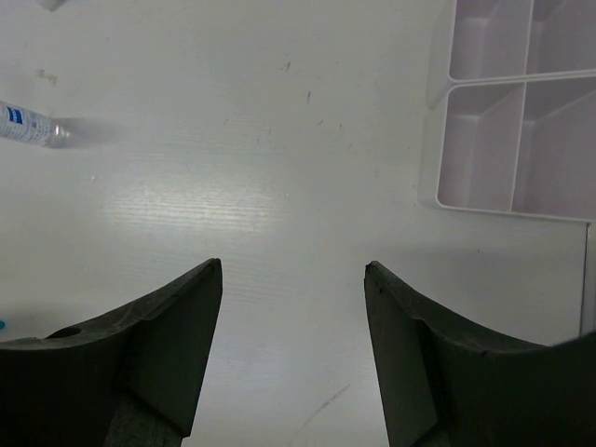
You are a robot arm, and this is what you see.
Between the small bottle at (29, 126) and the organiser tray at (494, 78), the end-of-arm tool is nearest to the organiser tray.
